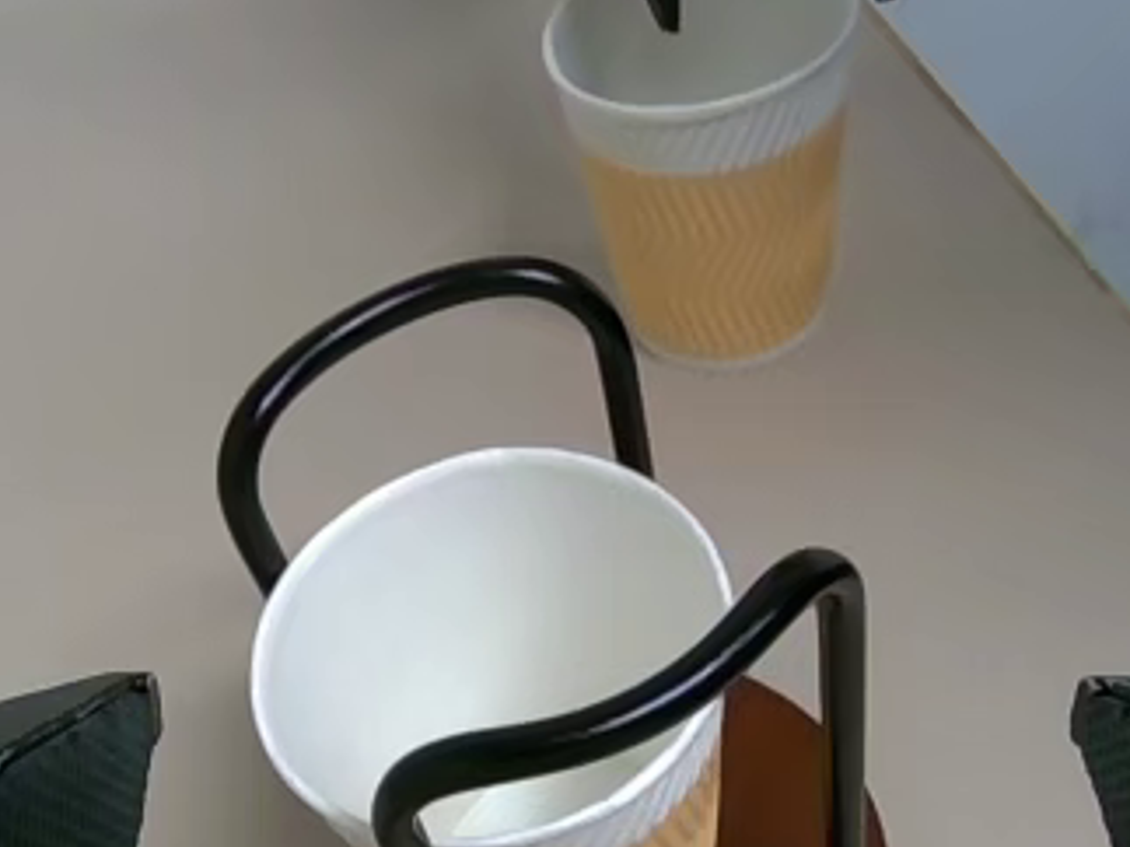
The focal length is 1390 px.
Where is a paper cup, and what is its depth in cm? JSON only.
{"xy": [704, 131], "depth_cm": 29.8}
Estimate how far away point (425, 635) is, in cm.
23.8
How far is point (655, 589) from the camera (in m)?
0.221
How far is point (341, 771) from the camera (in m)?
0.218
